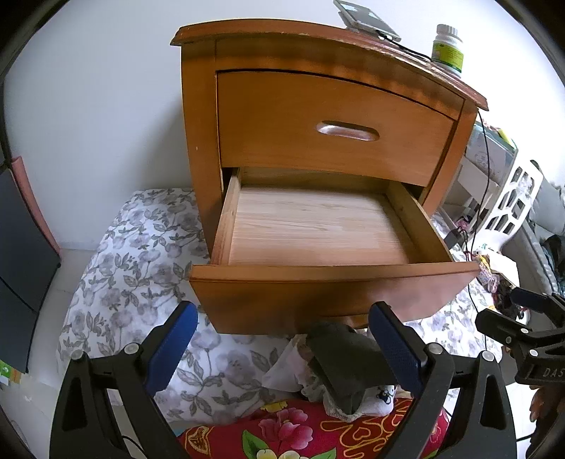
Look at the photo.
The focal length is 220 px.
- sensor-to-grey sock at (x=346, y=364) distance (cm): 21.8
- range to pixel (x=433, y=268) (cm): 20.9
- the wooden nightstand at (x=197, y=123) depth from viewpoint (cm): 24.8
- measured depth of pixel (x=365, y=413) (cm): 18.4
